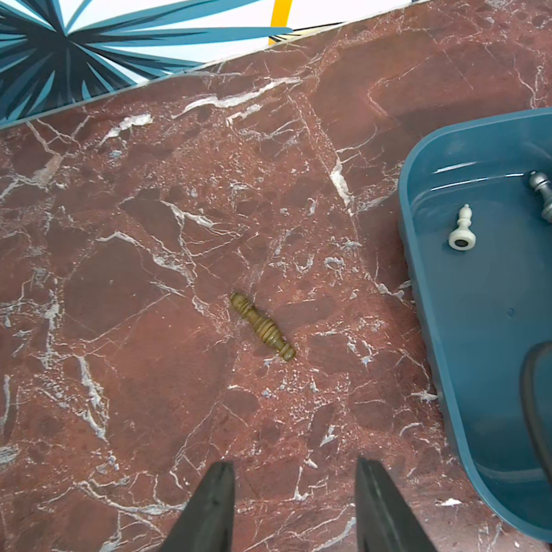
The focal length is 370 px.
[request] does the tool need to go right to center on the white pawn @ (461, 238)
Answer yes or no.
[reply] Yes.
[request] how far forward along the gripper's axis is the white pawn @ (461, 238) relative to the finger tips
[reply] 20.7 centimeters.
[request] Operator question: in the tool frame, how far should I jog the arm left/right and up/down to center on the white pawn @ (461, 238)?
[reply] Right: 13.2 centimeters, down: 2.6 centimeters.
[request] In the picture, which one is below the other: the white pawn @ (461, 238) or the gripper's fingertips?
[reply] The gripper's fingertips.
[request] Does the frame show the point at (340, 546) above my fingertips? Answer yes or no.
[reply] No.
